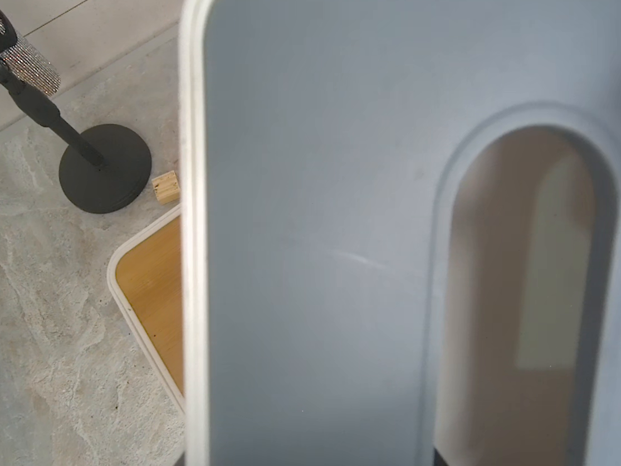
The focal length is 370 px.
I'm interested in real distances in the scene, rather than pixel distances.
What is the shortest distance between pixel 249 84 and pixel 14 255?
52.0 centimetres

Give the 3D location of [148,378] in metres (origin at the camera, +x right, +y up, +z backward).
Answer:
(-0.173, -0.146, -0.402)

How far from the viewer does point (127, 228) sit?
45.1cm

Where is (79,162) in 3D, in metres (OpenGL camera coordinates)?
(-0.287, 0.082, -0.462)

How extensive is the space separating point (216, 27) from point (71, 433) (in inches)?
18.27

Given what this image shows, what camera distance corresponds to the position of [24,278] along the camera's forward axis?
1.428 feet

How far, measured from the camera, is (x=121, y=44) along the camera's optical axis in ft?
1.732

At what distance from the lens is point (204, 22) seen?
5.6cm

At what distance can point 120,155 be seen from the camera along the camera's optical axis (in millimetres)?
464

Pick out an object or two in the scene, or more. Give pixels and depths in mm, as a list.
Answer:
- round black stand (105, 176): 457 mm

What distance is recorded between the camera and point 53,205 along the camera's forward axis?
46.0 centimetres

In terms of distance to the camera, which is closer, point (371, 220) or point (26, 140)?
point (371, 220)

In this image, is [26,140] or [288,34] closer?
[288,34]

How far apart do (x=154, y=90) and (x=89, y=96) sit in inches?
3.45

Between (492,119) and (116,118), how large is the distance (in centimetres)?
53.7

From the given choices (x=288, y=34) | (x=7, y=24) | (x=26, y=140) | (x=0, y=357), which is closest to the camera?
(x=288, y=34)

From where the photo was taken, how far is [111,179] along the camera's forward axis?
1.498 ft

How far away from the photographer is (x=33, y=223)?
45.4cm
